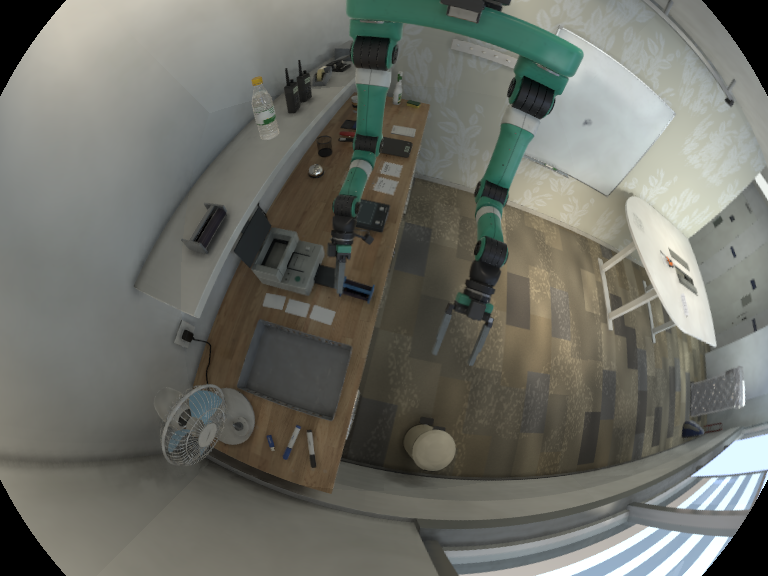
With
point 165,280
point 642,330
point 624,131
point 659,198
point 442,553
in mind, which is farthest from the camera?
point 642,330

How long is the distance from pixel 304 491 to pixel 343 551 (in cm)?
38.0

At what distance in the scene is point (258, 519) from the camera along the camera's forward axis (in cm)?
46.9

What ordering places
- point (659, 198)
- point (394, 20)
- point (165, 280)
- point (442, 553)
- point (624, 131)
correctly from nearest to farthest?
1. point (394, 20)
2. point (165, 280)
3. point (442, 553)
4. point (624, 131)
5. point (659, 198)

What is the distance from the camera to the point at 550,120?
1.482 m

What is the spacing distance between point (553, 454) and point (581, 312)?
1.372 meters

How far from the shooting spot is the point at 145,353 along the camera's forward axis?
0.511m

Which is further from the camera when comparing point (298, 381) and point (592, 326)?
point (592, 326)

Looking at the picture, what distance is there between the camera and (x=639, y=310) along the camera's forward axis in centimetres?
212.5

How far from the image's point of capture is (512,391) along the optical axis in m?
1.711

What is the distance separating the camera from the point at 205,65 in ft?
1.331

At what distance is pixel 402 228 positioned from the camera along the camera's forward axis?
2.223 m

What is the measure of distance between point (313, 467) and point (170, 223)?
2.823ft

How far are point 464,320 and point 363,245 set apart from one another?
3.928 feet

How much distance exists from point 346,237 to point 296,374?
0.495m

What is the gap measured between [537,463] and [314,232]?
7.429ft

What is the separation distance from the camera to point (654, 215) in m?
1.571

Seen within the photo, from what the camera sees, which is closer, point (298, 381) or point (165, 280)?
point (165, 280)

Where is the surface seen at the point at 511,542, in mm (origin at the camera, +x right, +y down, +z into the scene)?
(502, 1002, 569)

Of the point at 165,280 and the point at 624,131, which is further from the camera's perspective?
the point at 624,131

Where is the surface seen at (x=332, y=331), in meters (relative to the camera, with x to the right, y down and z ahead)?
(-0.183, 0.155, 0.898)

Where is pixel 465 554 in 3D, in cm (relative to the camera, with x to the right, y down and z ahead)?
(29.3, 95.9, 53.9)

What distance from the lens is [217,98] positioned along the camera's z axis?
52.4cm
